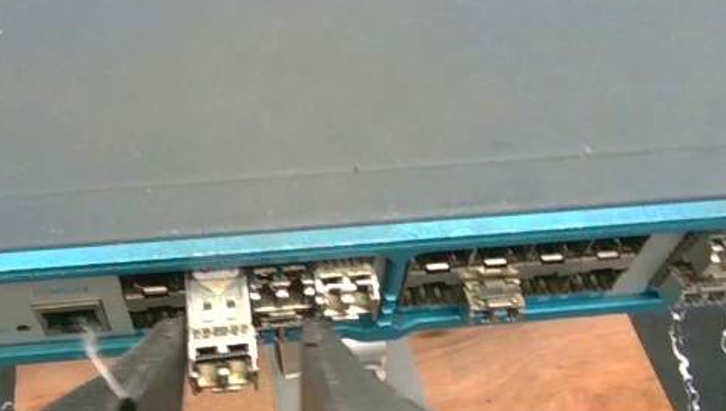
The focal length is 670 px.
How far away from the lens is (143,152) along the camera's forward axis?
15.1cm

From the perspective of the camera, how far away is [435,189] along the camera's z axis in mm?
153

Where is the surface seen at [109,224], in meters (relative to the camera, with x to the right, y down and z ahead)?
(-0.054, 0.004, 0.136)

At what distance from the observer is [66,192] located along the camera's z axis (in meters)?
0.141

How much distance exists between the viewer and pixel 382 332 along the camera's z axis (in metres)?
0.170

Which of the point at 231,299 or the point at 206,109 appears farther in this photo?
the point at 206,109

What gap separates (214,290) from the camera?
0.454 feet

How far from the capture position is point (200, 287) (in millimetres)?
139

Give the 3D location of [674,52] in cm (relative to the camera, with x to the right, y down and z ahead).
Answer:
(8.4, -4.1, 19.8)

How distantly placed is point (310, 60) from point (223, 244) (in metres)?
0.066

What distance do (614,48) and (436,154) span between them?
0.070 m

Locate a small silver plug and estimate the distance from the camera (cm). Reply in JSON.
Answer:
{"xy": [220, 336], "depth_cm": 13.1}

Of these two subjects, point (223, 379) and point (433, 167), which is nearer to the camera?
point (223, 379)

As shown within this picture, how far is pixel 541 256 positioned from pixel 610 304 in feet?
0.107

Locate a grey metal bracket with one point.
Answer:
(287, 402)

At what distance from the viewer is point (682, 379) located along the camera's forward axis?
50.4cm

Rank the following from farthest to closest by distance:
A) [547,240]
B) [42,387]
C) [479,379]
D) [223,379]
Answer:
[479,379] > [42,387] > [547,240] > [223,379]

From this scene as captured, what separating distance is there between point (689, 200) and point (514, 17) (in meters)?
0.074

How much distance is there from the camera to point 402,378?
1.491ft
